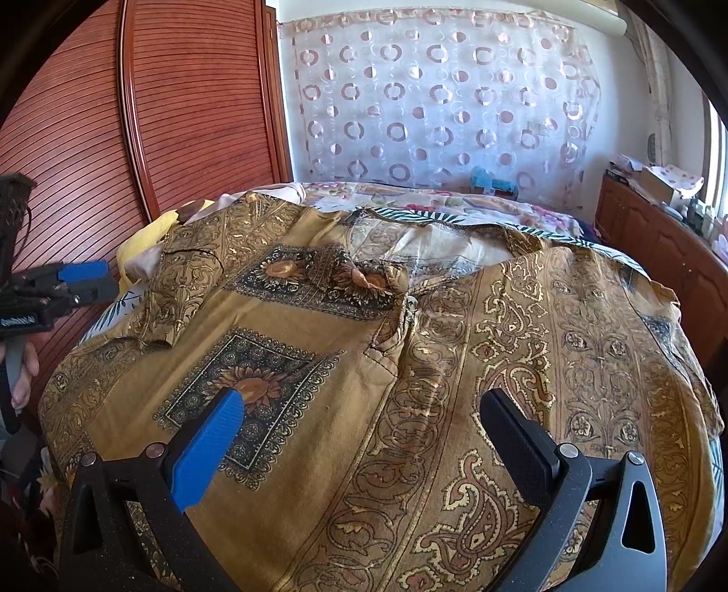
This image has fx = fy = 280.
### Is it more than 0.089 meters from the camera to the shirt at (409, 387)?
Yes.

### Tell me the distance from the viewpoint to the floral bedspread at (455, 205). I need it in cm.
Maybe 107.7 centimeters.

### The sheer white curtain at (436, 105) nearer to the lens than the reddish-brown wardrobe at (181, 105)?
No.

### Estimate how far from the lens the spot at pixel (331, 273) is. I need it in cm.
It's about 26.4 centimeters away.

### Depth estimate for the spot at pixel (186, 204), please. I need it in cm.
Approximately 57.8 centimeters.

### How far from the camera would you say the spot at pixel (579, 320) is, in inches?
About 7.6 inches.

